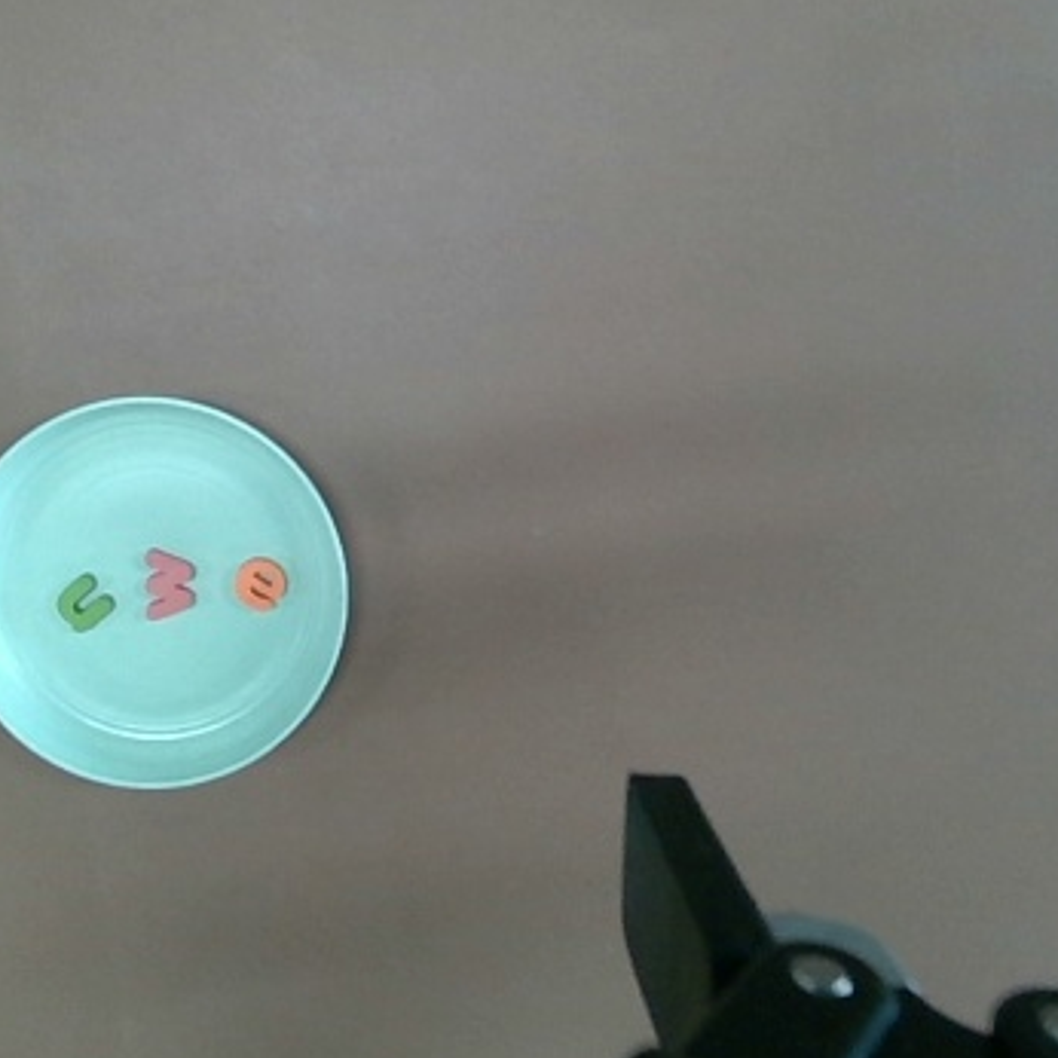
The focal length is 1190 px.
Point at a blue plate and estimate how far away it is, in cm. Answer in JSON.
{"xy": [151, 591], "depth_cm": 60.5}
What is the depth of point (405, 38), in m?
0.59
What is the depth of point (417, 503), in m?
0.61
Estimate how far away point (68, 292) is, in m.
0.60
